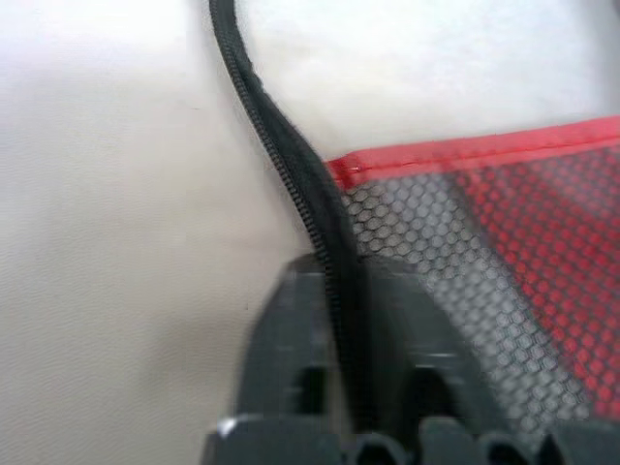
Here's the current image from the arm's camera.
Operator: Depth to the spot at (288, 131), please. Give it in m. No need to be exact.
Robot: 0.10 meters.
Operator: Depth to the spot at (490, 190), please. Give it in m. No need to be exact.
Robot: 0.11 meters.
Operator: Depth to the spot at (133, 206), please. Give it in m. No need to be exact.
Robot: 0.10 meters.
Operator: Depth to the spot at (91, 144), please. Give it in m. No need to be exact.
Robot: 0.10 meters.
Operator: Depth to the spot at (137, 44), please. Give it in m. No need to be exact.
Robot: 0.11 meters.
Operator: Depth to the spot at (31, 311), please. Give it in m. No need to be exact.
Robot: 0.09 meters.
